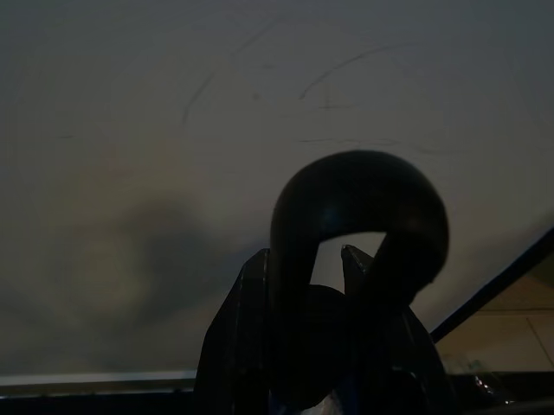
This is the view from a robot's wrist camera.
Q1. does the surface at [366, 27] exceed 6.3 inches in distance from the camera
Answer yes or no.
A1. yes

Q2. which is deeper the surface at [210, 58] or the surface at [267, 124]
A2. the surface at [267, 124]

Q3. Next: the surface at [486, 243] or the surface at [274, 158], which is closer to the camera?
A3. the surface at [274, 158]

